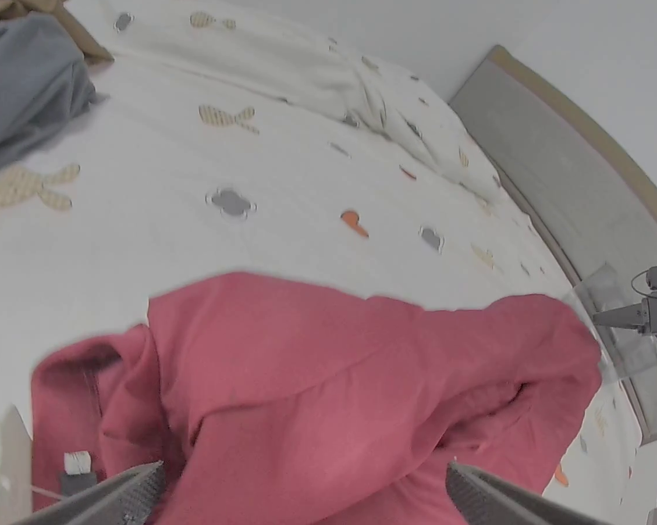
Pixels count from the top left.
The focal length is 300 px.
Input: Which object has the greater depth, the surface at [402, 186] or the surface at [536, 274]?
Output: the surface at [536, 274]
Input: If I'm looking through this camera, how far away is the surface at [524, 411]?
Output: approximately 25.5 centimeters
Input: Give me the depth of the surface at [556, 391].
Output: approximately 31.1 centimeters
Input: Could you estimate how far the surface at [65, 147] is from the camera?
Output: approximately 21.8 centimeters
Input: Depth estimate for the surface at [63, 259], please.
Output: approximately 15.9 centimeters
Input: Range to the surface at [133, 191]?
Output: approximately 22.5 centimeters
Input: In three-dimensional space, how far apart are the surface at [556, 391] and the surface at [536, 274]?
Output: approximately 41.1 centimeters
